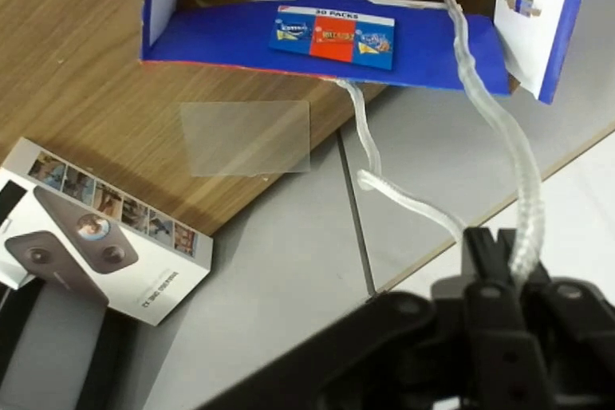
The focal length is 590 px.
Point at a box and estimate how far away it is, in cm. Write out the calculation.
Pixel: (53, 226)
Opposite edges: (59, 283), (112, 185)
Size in pixels = sqrt((112 - 59)^2 + (283 - 185)^2) = 111 px
Actual size: about 12.0 cm
Distance from the camera = focal length * actual size / size in pixels = 590 * 12.0 / 111 = 63.8 cm
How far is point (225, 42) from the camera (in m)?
0.372
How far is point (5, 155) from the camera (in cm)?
60.8
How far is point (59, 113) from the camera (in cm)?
59.1
